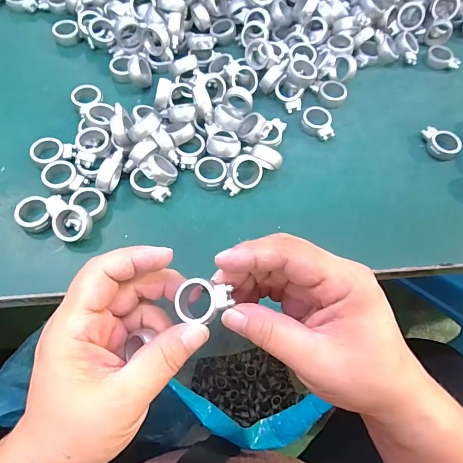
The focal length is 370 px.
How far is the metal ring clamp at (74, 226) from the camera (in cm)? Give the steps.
Endpoints: (51, 223), (93, 223)
True size ~ 3.0 cm
Apparent size = 93 - 51 = 42 px
Distance from the camera = focal length * true size / apparent size = 370 * 3.0 / 42 = 26.4 cm
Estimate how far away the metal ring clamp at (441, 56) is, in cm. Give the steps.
Endpoints: (426, 61), (460, 61)
True size ~ 3.5 cm
Apparent size = 460 - 426 = 34 px
Distance from the camera = focal length * true size / apparent size = 370 * 3.5 / 34 = 38.1 cm
